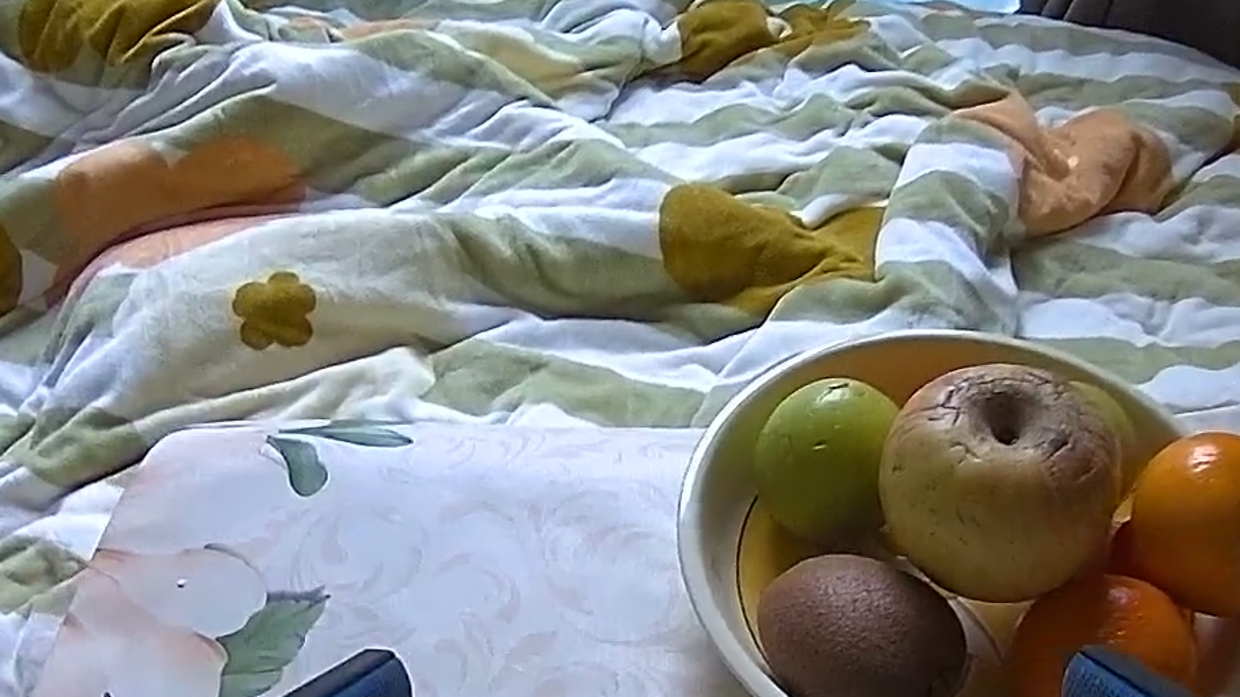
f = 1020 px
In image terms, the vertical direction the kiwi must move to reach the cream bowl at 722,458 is up.
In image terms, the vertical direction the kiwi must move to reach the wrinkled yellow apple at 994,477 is up.
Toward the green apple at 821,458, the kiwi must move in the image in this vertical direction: up.
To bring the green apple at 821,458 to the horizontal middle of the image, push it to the left.
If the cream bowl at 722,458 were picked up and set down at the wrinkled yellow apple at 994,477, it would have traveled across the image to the right.
